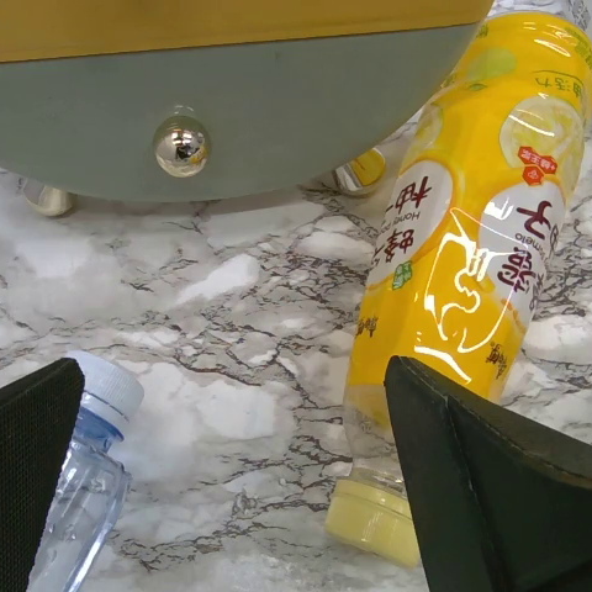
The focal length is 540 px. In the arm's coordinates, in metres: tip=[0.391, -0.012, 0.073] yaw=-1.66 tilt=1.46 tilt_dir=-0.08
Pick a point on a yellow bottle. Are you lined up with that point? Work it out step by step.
Yellow bottle: at (470, 247)
Where the gripper would land, going straight down: (250, 445)
Gap right in the image ≈ 0.077 m
Gap up in the image ≈ 0.044 m
Image right, in the arm's axes = (cos(yaw), sin(yaw)) = (cos(-1.66), sin(-1.66)) = (-0.089, -0.996)
Image up, in the arm's axes = (-sin(yaw), cos(yaw)) = (0.996, -0.089)
Move = gap right · image right + gap up · image up = 0.077 · (-0.089, -0.996) + 0.044 · (0.996, -0.089) = (0.037, -0.081) m
New position = tip + move = (0.391, -0.012) + (0.037, -0.081) = (0.428, -0.093) m
Distance to move = √(0.037² + (-0.081)²) = 0.089 m
Lined up (within 0.02 m)? 0.089 ≥ 0.02, so no
